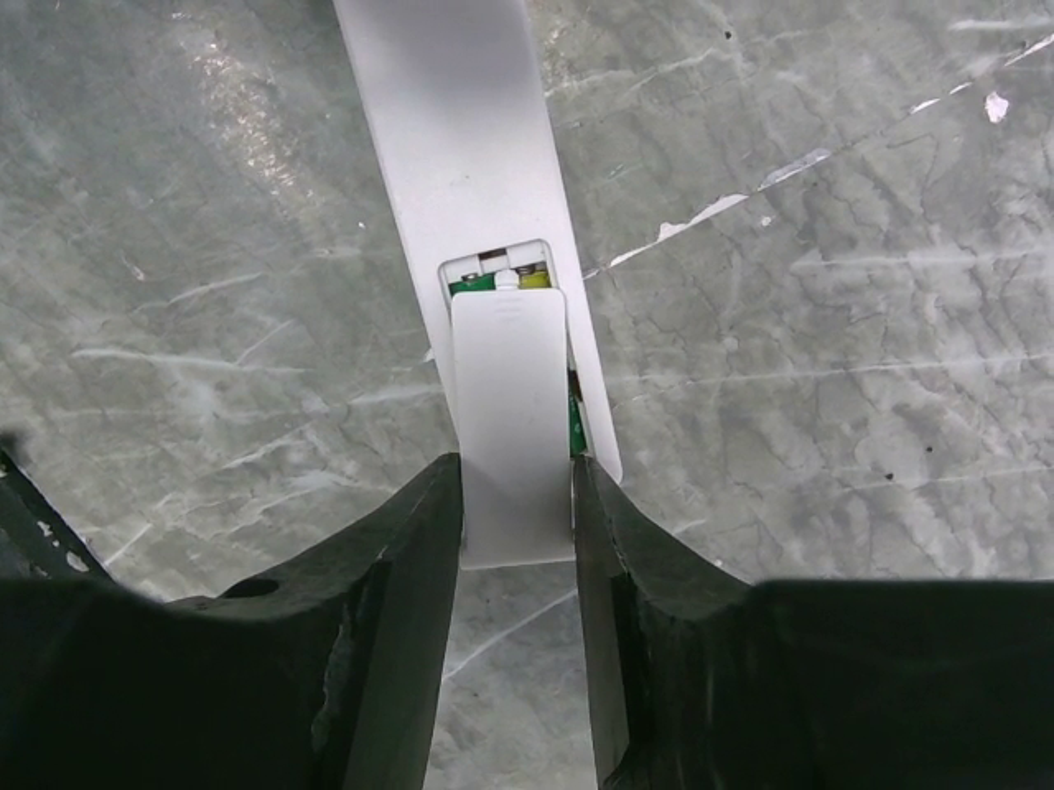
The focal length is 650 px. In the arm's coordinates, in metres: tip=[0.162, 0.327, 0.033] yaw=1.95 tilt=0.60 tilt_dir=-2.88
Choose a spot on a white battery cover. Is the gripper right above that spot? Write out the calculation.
White battery cover: pixel (511, 412)
Spot straight below the gripper: (515, 471)
Offset right in the picture ~ -0.001 m
Offset up in the picture ~ 0.016 m
Picture right, in the arm's axes = (cos(yaw), sin(yaw)) = (cos(1.95), sin(1.95)) = (-0.370, 0.929)
Picture up, in the arm's axes = (-sin(yaw), cos(yaw)) = (-0.929, -0.370)
Move = offset right * picture right + offset up * picture up = -0.001 * (-0.370, 0.929) + 0.016 * (-0.929, -0.370) = (-0.014, -0.007) m
New position = tip + move = (0.162, 0.327) + (-0.014, -0.007) = (0.148, 0.320) m
Distance to move = sqrt((-0.014)**2 + (-0.007)**2) = 0.016 m
Lined up (within 0.02 m)? 0.016 < 0.02, so yes
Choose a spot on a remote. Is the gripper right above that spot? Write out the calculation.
Remote: pixel (445, 132)
Spot straight below the gripper: (515, 471)
Offset right in the picture ~ -0.013 m
Offset up in the picture ~ 0.073 m
Picture right, in the arm's axes = (cos(yaw), sin(yaw)) = (cos(1.95), sin(1.95)) = (-0.370, 0.929)
Picture up, in the arm's axes = (-sin(yaw), cos(yaw)) = (-0.929, -0.370)
Move = offset right * picture right + offset up * picture up = -0.013 * (-0.370, 0.929) + 0.073 * (-0.929, -0.370) = (-0.063, -0.039) m
New position = tip + move = (0.162, 0.327) + (-0.063, -0.039) = (0.099, 0.288) m
Distance to move = sqrt((-0.063)**2 + (-0.039)**2) = 0.074 m
Lined up (within 0.02 m)? 0.074 >= 0.02, so no
